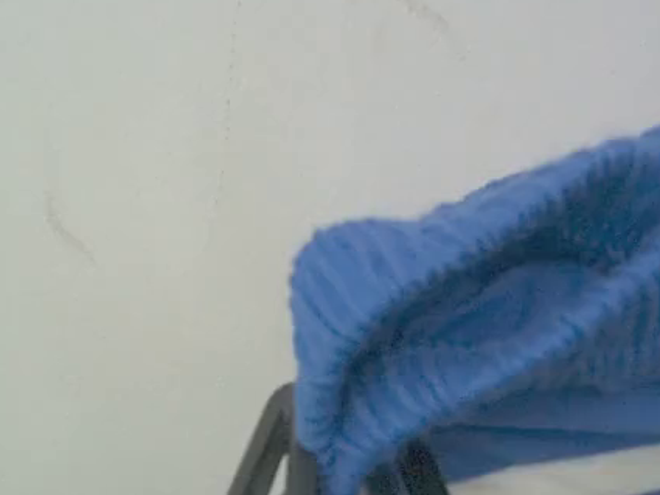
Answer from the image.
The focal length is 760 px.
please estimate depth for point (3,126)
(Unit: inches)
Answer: Looks like 10.5 inches.
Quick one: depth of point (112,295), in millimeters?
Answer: Somewhere near 300 millimeters.
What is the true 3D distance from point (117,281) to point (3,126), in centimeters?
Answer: That's roughly 6.8 centimeters.
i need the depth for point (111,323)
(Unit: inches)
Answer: Its depth is about 12.0 inches.
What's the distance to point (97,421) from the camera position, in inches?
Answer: Around 12.8 inches.
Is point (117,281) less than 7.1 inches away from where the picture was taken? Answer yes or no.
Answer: no
